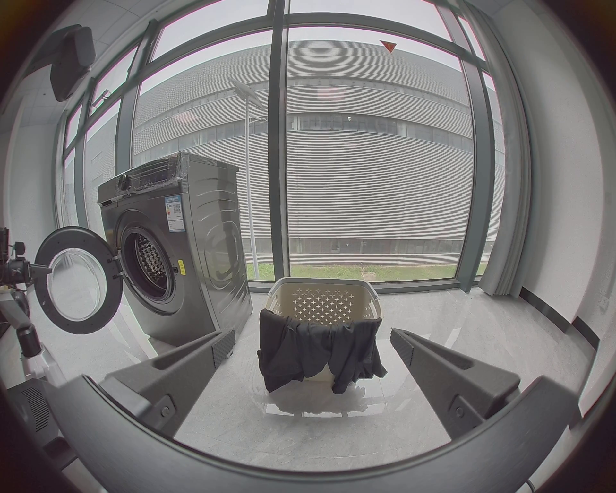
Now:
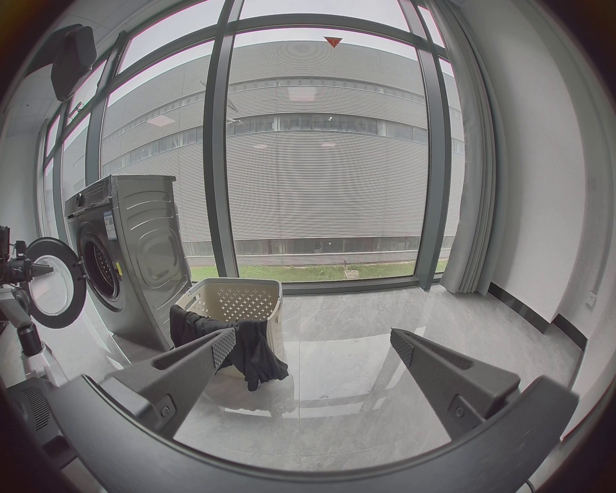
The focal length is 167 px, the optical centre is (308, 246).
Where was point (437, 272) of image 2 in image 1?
[477, 274]
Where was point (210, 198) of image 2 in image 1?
[274, 193]
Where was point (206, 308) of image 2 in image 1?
[280, 310]
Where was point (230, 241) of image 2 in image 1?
[286, 239]
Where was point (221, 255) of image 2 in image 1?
[280, 253]
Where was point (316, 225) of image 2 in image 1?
[374, 226]
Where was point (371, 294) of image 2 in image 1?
[419, 295]
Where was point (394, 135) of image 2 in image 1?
[446, 144]
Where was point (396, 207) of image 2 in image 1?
[445, 212]
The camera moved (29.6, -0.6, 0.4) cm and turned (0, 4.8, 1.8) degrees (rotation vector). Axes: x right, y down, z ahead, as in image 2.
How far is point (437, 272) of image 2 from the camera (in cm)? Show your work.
Match in image 1: (477, 274)
Lens distortion: too large to triangulate
Depth ≈ 121.8 cm
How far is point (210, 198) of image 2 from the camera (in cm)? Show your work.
Match in image 1: (274, 193)
Lens distortion: too large to triangulate
Depth ≈ 86.0 cm
